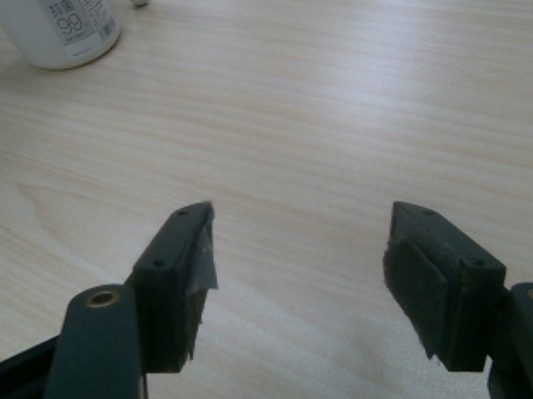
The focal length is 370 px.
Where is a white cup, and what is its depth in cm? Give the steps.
Pixel: (64, 31)
Opposite edges: (7, 34), (118, 34)
Size in the image = 118 - 7 = 111 px
True size ≈ 6.9 cm
Depth = focal length * true size / size in the image = 370 * 6.9 / 111 = 23.0 cm
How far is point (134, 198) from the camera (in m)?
0.181
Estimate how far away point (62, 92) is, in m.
0.236
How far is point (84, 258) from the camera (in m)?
0.165
